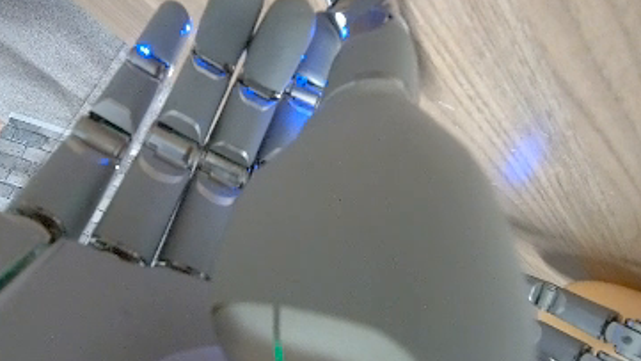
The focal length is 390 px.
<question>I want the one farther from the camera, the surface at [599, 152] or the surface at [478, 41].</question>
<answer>The surface at [599, 152].</answer>
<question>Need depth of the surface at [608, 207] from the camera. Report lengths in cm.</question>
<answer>23.5cm.</answer>
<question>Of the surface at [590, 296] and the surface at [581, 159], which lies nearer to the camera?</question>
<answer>The surface at [581, 159].</answer>
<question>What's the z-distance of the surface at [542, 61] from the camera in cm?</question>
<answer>16.4cm.</answer>
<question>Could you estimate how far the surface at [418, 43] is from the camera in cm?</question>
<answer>18.7cm.</answer>
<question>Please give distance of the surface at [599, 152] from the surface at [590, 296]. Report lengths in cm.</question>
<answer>16.5cm.</answer>
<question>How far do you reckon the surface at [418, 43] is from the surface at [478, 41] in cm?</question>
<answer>2.6cm.</answer>
